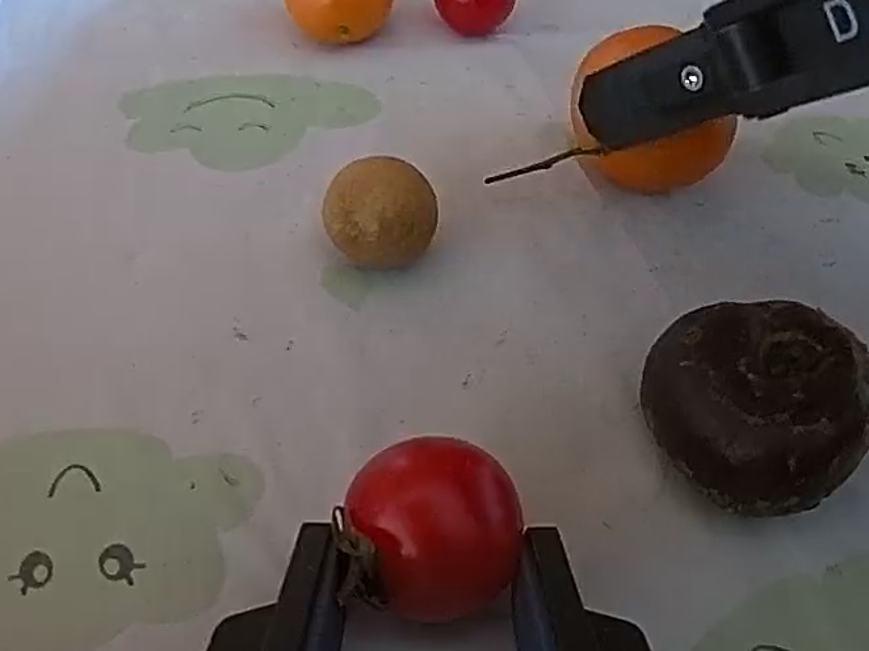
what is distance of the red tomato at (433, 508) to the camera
0.110 m

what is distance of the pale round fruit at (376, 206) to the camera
0.161 m

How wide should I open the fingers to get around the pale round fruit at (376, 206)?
0.024 m

